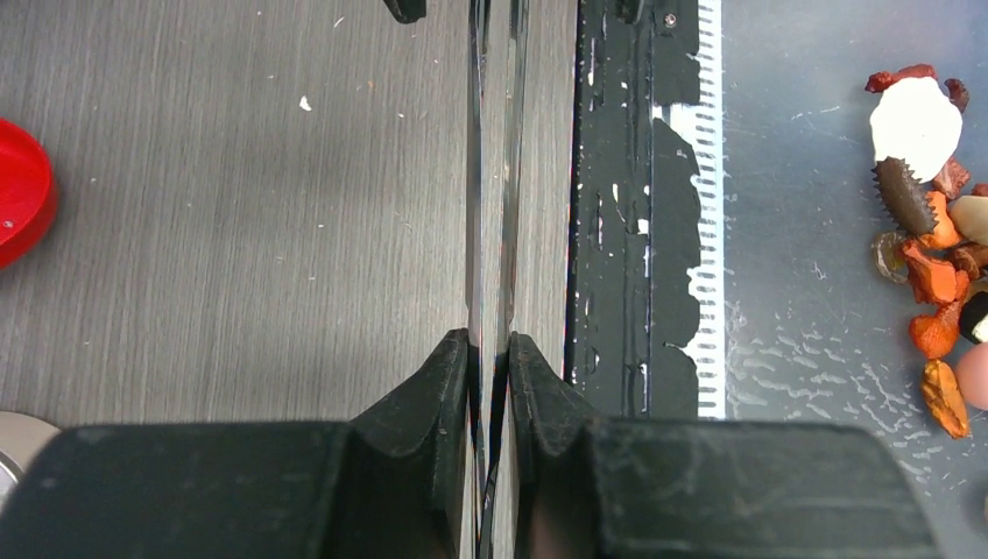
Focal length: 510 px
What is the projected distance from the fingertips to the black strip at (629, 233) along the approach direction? 19.3cm
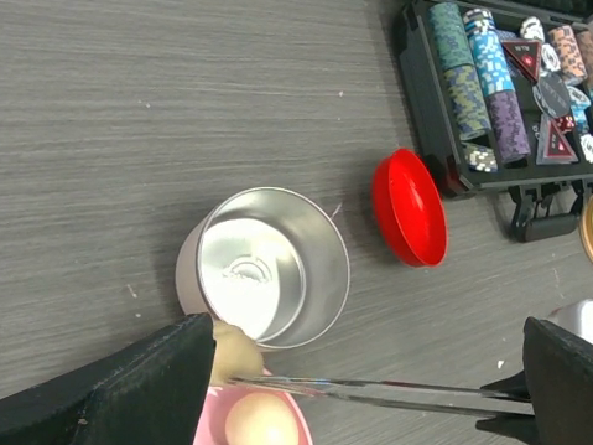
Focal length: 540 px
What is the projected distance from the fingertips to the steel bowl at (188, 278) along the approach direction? 13.8cm
